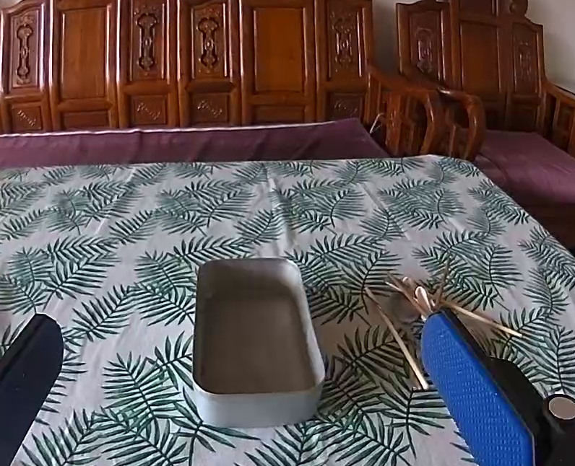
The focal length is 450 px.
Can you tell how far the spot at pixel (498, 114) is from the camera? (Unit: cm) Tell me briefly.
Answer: About 164.3 cm from the camera.
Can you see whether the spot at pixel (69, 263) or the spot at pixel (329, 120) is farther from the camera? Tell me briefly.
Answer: The spot at pixel (329, 120) is farther.
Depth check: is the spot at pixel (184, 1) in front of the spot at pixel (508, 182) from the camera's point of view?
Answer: No
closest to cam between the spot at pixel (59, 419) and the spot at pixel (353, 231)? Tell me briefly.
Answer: The spot at pixel (59, 419) is the nearer one.
